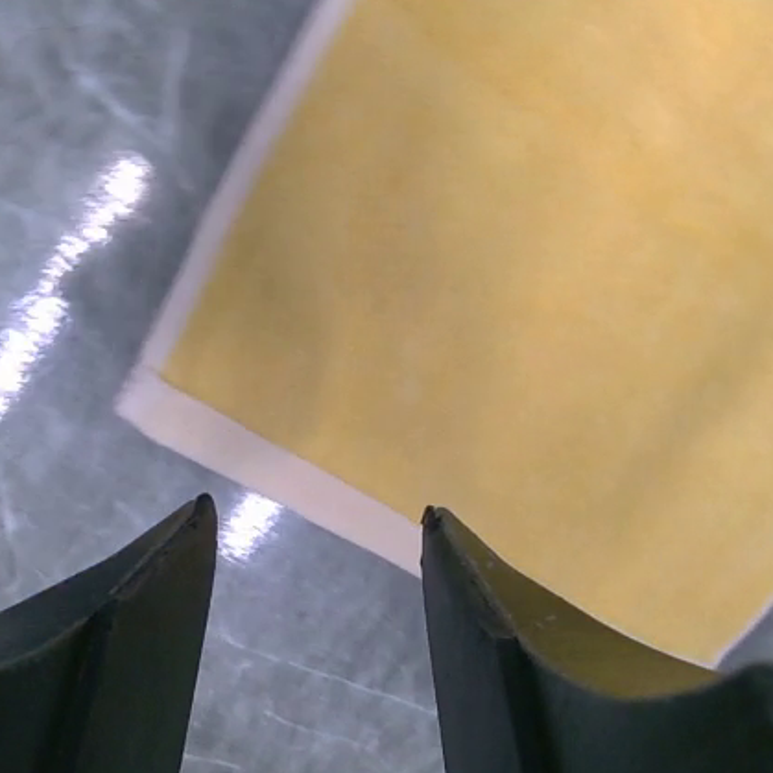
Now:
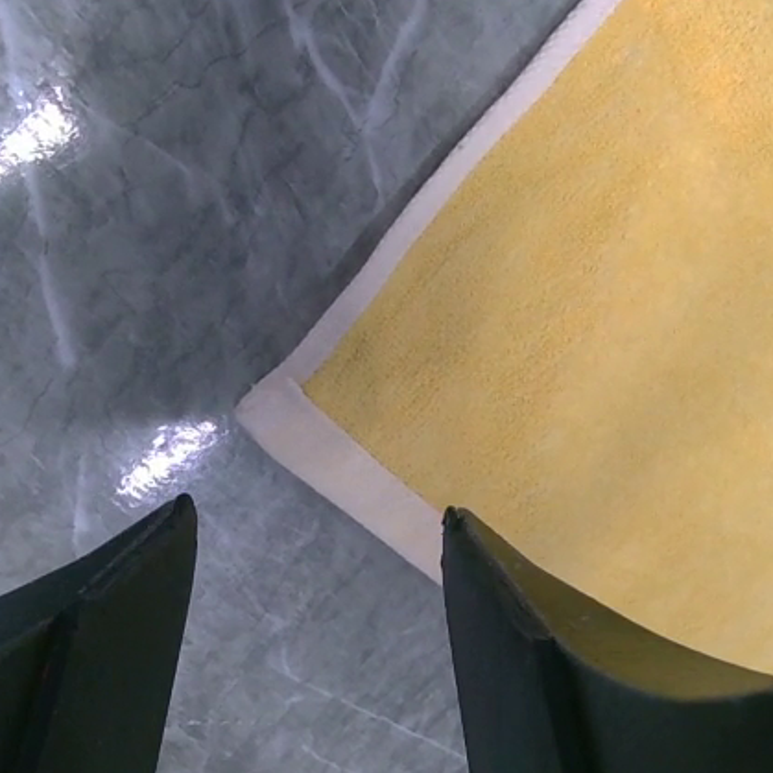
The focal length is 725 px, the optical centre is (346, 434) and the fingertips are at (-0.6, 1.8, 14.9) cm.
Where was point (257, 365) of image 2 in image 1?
[124, 363]
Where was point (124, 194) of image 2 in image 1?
out of view
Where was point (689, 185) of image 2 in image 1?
[474, 131]
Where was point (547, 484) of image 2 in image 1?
[420, 432]
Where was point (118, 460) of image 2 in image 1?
[28, 463]
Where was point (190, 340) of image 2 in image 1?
[62, 351]
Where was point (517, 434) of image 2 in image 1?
[378, 389]
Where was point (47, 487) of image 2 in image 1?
out of view
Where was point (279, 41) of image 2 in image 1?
[71, 91]
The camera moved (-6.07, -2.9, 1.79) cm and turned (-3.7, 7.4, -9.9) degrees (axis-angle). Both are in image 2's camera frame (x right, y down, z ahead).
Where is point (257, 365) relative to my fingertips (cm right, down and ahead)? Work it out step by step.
Same point in image 1: (124, 363)
Lens distortion: small
Without the rotation = (124, 363) rotated by (3.7, -7.4, 9.9) degrees = (35, 263)
Disparity in x = 35 - 257 = -222 px
Pixels from centre = 35 - 346 = -311 px
Depth = (focal length * move right - pixels from centre * move ahead) / disparity = (725 * (-6.07) - (-311) * 1.79) / (-222) = (-4400.75 - (-556.69)) / (-222) = -3844.06 / (-222) = 17.3 cm
Right of the camera = (x - centre x) * depth / focal length = (257 - 346) * 17.3 / 725 = -2.1 cm
Down from the camera = (y - centre y) * depth / focal length = (365 - 434) * 17.3 / 725 = -1.6 cm
Offset = (right, down, depth) - fingertips = (-2.1, -1.6, 17.3) - (-0.6, 1.8, 14.9) = (-1.5, -3.4, 2.4) cm
Between the fingers? no
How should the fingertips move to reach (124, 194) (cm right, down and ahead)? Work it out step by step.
Same point in image 1: out of view, so can't triangulate
Estimated depth ≈ 15.0 cm
Right of the camera = (x - centre x) * depth / focal length = (124 - 346) * 15.0 / 725 = -4.6 cm
Down from the camera = (y - centre y) * depth / focal length = (194 - 434) * 15.0 / 725 = -5.0 cm
Offset = (right, down, depth) - fingertips = (-4.6, -5.0, 15.0) - (-0.6, 1.8, 14.9) = (-4.0, -6.8, 0.1) cm
Between the fingers? no
